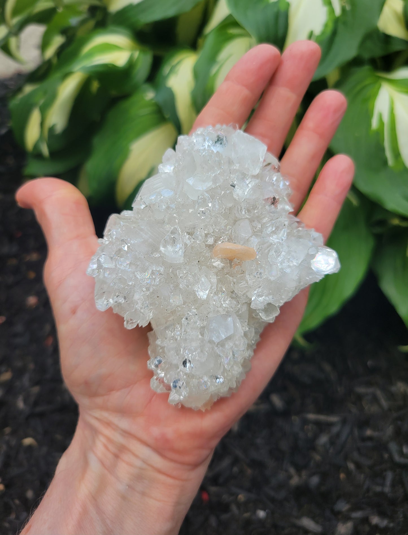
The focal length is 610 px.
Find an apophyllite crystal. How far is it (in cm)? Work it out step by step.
Location: (207, 261)
Opposite edges: (170, 402), (239, 130)
Size in pixels = √((239 − 170)² + (402 − 130)²) = 281 px
Real size ≈ 12.1 cm
Depth = focal length × real size / size in pixels = 610 × 12.1 / 281 = 26.3 cm
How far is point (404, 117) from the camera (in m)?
0.316
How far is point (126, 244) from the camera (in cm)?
25.6
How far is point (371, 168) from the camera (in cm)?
32.0
